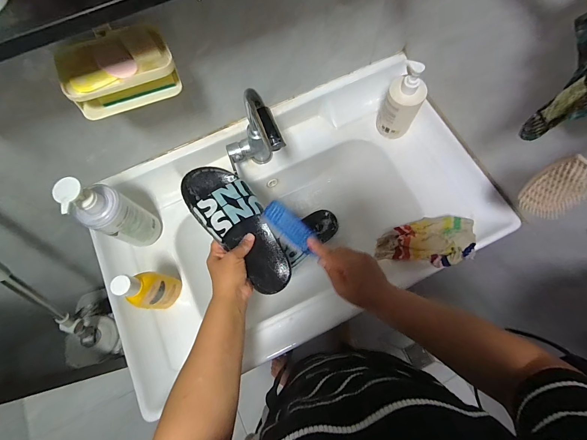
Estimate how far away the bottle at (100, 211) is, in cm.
55.3
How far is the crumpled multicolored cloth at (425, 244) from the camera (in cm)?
61.5
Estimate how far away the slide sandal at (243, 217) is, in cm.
48.8
